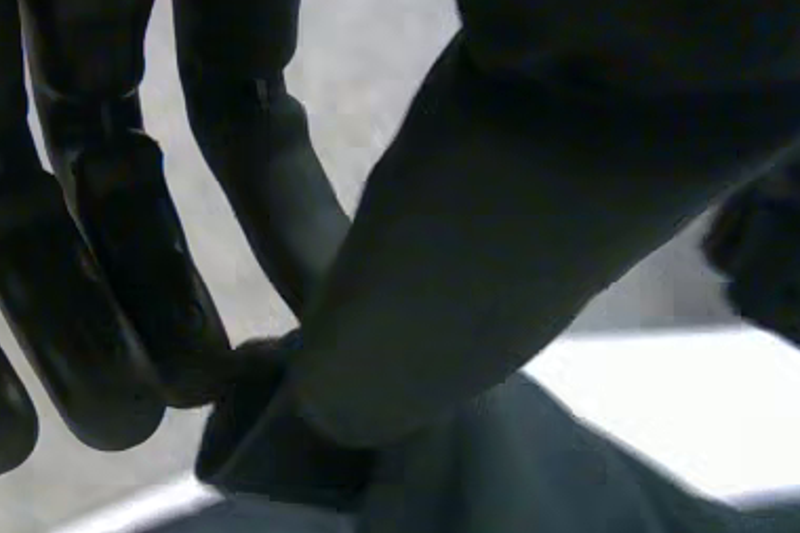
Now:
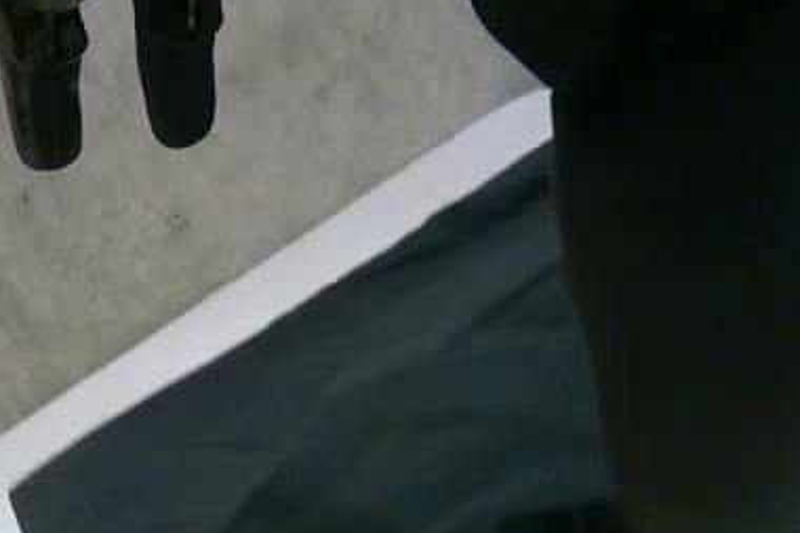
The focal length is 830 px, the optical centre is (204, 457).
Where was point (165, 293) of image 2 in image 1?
[150, 466]
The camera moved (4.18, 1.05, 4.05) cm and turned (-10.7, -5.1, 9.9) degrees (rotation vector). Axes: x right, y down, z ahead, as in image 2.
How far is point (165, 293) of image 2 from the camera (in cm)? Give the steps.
Match in image 1: (150, 466)
Lens distortion: small
Corrected for the turn = (150, 466) rotated by (10.7, 5.1, -9.9) degrees = (212, 313)
Shift in x = 212 - 165 = 47 px
Pixels from centre = 212 - 204 = 8 px
Depth = (focal length * move right - pixels from centre * move ahead) / shift = (830 * 4.18 - 8 * 4.05) / 47 = (3469.4 - 32.4) / 47 = 3437 / 47 = 73.1 cm
